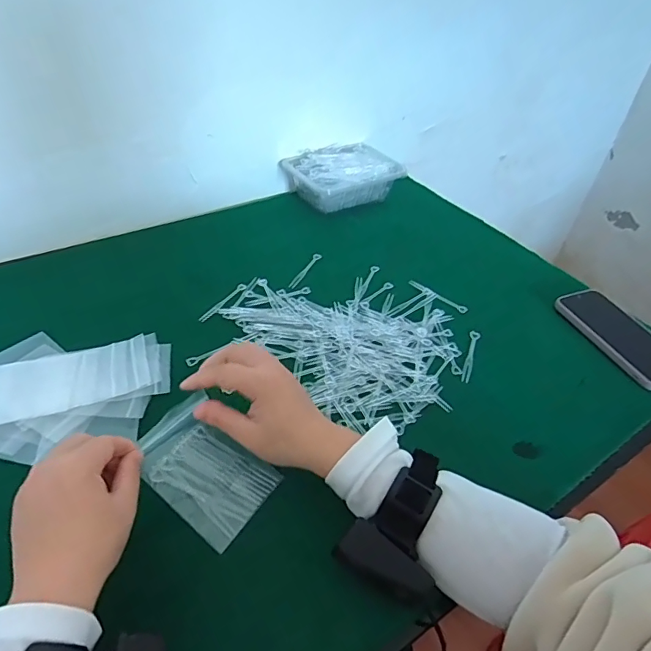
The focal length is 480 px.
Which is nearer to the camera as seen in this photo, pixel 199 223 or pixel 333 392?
pixel 333 392

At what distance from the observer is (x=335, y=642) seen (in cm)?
36.3

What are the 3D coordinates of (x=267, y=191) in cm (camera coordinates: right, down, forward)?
(-9.5, -22.1, 78.5)

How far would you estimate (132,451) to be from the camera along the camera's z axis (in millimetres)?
370

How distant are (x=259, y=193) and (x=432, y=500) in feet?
1.883

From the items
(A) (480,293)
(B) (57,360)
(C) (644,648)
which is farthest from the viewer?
(A) (480,293)

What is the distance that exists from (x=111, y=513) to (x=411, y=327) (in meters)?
0.378

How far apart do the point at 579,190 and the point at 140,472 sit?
137.0cm

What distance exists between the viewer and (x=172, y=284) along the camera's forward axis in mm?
660

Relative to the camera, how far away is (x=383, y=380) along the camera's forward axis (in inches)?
20.03

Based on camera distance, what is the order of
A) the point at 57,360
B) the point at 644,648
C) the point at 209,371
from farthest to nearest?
the point at 57,360
the point at 209,371
the point at 644,648

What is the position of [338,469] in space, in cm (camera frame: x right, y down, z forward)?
(1.0, 11.4, 37.8)

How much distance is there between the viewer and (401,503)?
36.4 centimetres

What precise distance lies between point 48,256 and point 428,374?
0.527m

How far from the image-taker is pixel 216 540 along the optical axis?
37.9 cm

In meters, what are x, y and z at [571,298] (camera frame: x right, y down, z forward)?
(0.320, -0.035, 0.618)

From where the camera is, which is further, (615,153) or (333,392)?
(615,153)

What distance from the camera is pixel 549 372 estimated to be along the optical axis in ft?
2.091

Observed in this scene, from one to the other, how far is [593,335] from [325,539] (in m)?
0.406

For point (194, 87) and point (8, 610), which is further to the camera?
point (194, 87)

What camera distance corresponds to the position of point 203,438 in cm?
41.4

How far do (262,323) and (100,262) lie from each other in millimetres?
270

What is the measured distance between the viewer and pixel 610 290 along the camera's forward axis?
1522 mm
